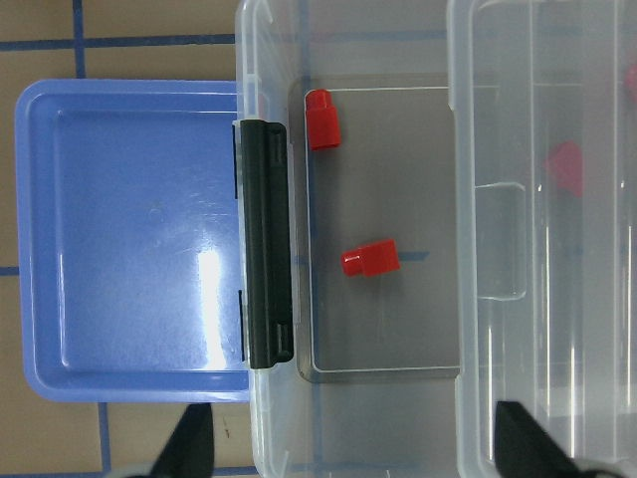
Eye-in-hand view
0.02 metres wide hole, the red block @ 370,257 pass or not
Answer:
no
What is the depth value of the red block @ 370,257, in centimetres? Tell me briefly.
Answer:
The red block @ 370,257 sits 46.9 centimetres from the camera.
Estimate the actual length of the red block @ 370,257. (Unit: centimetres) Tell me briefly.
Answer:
Lengthwise, the red block @ 370,257 comes in at around 5.8 centimetres.
